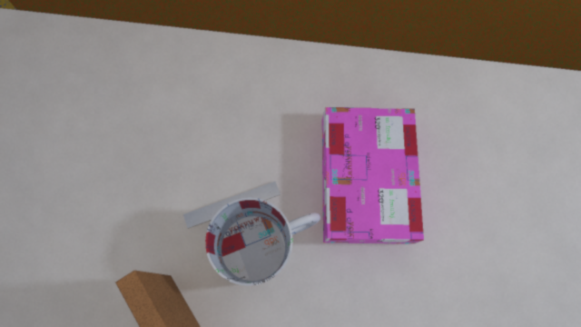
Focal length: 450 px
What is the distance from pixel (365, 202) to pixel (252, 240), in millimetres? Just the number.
144
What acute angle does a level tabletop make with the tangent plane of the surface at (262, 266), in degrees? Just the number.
0
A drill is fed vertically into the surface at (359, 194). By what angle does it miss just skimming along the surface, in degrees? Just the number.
90
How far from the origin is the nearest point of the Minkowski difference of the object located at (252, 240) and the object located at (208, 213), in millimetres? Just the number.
10
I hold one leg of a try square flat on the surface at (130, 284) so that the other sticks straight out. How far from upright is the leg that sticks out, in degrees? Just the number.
0
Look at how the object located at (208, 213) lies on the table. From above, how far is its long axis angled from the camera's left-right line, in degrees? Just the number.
21
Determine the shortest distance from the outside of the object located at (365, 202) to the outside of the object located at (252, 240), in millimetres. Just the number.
8
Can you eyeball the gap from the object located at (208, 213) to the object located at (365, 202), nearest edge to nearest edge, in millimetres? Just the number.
54
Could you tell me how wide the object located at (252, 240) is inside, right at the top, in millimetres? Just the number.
86
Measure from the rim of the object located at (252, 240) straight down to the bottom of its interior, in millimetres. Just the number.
84
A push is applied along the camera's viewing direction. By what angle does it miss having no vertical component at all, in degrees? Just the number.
74
